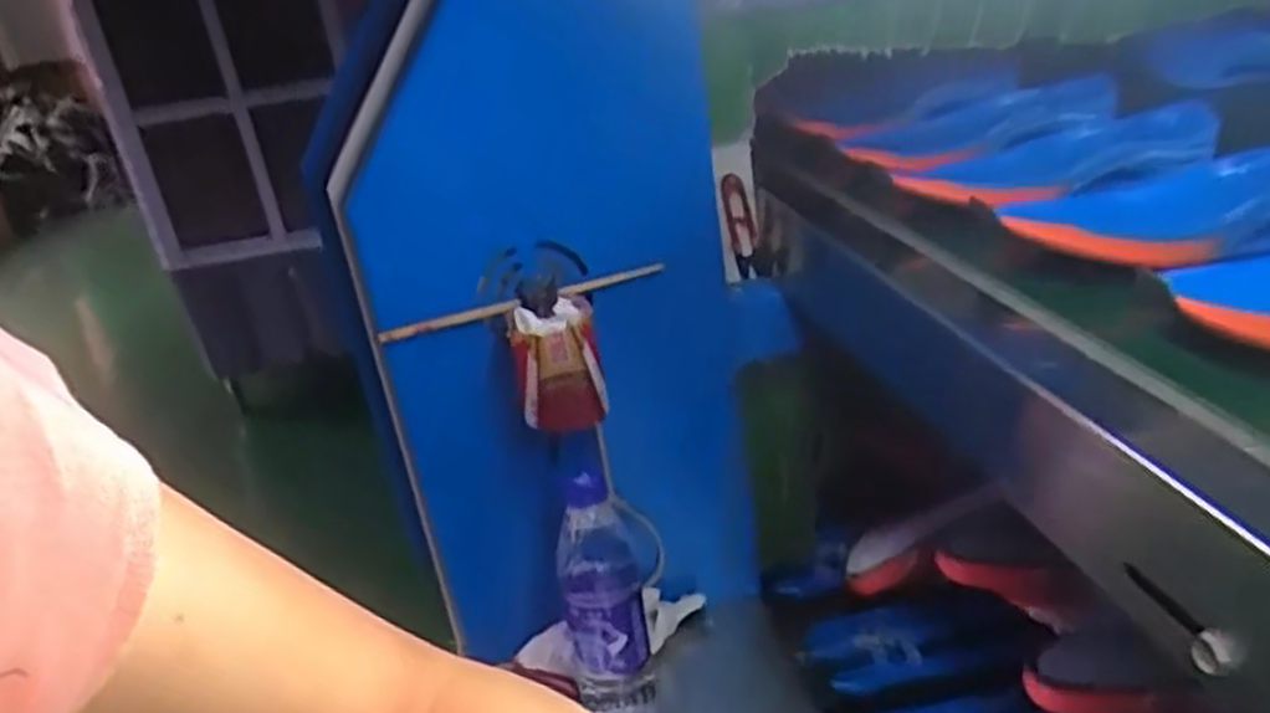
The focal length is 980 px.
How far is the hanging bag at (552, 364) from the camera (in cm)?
74.9
